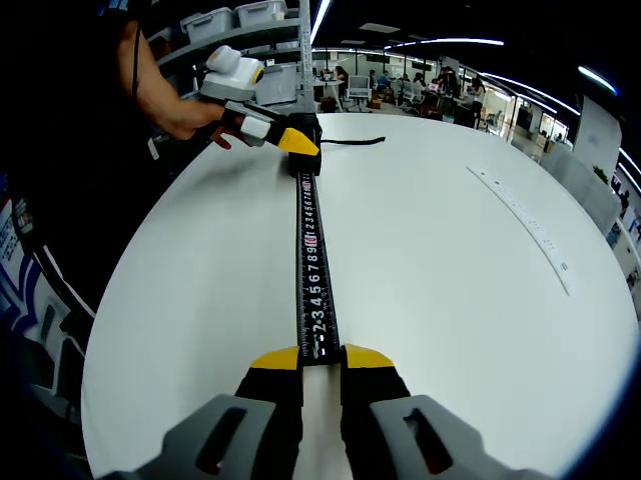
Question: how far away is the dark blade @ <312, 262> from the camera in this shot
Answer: 165 mm

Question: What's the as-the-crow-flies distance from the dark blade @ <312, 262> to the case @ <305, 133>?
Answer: 177 mm

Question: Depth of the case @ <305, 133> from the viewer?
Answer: 244 mm

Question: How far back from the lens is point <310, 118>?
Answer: 244 mm

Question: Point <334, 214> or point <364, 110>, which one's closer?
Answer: point <334, 214>

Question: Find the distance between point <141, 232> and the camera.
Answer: 224 mm

